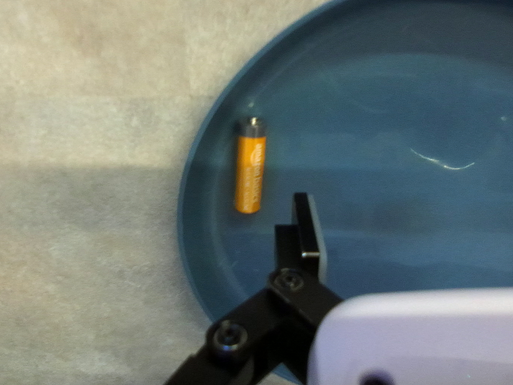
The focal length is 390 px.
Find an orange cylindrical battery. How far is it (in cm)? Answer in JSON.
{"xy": [251, 132], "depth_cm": 18.0}
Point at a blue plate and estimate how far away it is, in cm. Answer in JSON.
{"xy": [434, 93], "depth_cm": 18.0}
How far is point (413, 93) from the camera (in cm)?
18.0
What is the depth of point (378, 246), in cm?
22.3
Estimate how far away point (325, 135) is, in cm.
19.2
